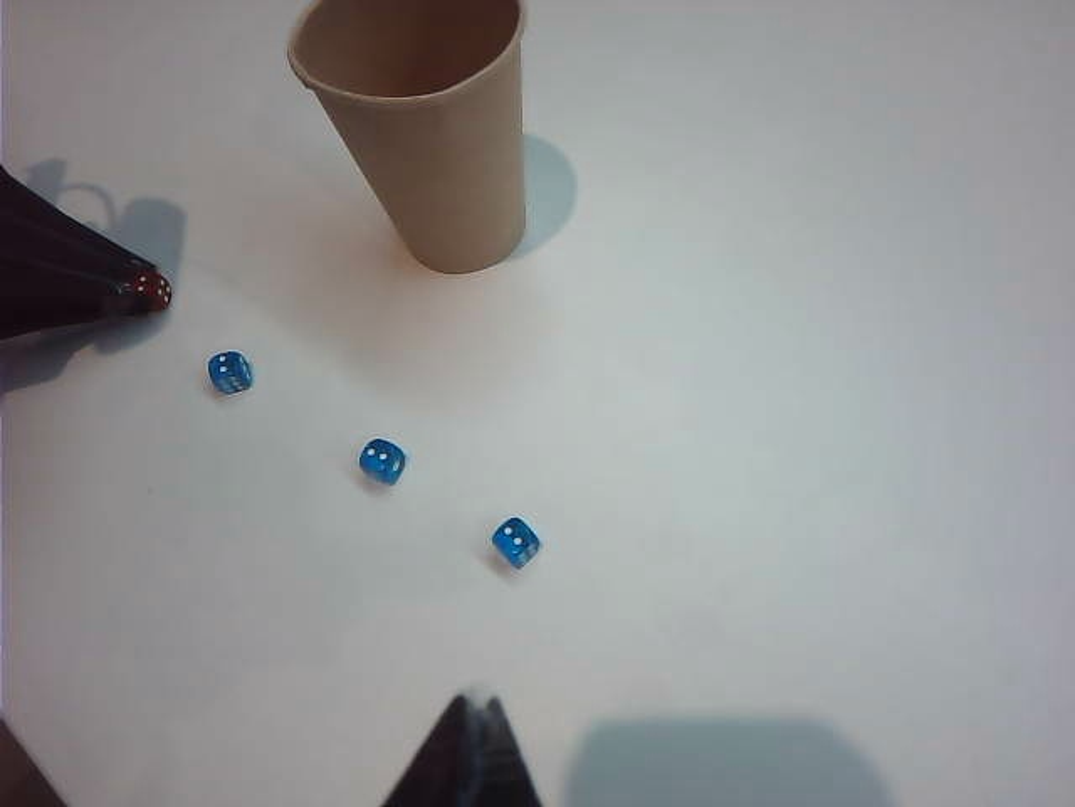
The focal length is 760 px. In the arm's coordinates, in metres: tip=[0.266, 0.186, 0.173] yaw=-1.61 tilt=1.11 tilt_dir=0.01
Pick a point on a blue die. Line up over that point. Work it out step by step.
Blue die: pixel (516, 542)
Spot straight below the gripper: (562, 799)
Offset right in the picture ≈ -0.015 m
Offset up in the picture ≈ 0.070 m
Picture right, in the arm's axes = (cos(yaw), sin(yaw)) = (cos(-1.61), sin(-1.61)) = (-0.039, -0.999)
Picture up, in the arm's axes = (-sin(yaw), cos(yaw)) = (0.999, -0.039)
Move = offset right × picture right + offset up × picture up = -0.015 × (-0.039, -0.999) + 0.070 × (0.999, -0.039) = (0.071, 0.012) m
Target = tip + move = (0.266, 0.186) + (0.071, 0.012) = (0.337, 0.198) m
Distance to move = √(0.071² + 0.012²) = 0.072 m
Lined up to begin with (within 0.02 m)? 0.072 ≥ 0.02, so no
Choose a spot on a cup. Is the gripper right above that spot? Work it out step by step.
Cup: pixel (439, 168)
Spot straight below the gripper: (562, 799)
Offset right in the picture ≈ -0.038 m
Offset up in the picture ≈ 0.180 m
Picture right, in the arm's axes = (cos(yaw), sin(yaw)) = (cos(-1.61), sin(-1.61)) = (-0.039, -0.999)
Picture up, in the arm's axes = (-sin(yaw), cos(yaw)) = (0.999, -0.039)
Move = offset right × picture right + offset up × picture up = -0.038 × (-0.039, -0.999) + 0.180 × (0.999, -0.039) = (0.181, 0.031) m
Target = tip + move = (0.266, 0.186) + (0.181, 0.031) = (0.447, 0.217) m
Distance to move = √(0.181² + 0.031²) = 0.184 m
Lined up (within 0.02 m)? 0.184 ≥ 0.02, so no
